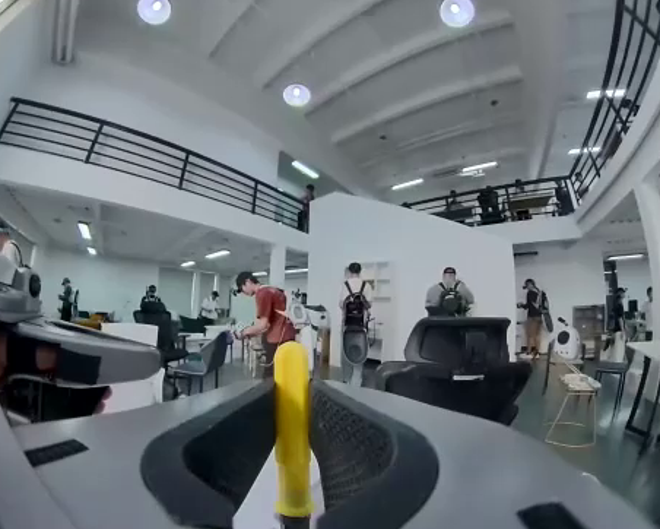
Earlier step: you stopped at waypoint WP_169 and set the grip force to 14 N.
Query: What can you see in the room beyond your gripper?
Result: There are several people, office chairs, tables, a stool, a white partition wall, shelves and an upper level with black railings.
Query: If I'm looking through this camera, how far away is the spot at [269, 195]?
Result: 4.47 m
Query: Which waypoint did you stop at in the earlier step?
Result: WP_169
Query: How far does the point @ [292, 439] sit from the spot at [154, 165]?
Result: 4.13 m
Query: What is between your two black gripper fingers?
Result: A yellow, rod-shaped object
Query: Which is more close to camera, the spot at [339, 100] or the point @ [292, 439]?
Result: the point @ [292, 439]
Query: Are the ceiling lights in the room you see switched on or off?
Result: Switched on
